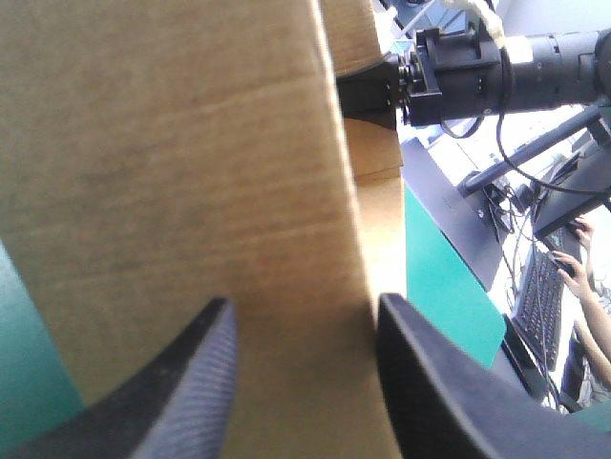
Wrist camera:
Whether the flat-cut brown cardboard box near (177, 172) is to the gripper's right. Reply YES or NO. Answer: NO
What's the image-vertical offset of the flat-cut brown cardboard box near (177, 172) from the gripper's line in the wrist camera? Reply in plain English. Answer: To bring the jaws onto the flat-cut brown cardboard box near (177, 172) vertically in the wrist view, the gripper should travel 4.1 cm up.
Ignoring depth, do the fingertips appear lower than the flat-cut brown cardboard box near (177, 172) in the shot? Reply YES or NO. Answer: YES.
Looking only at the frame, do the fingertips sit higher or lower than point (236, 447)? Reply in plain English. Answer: In the frame, the fingertips appear higher than point (236, 447).
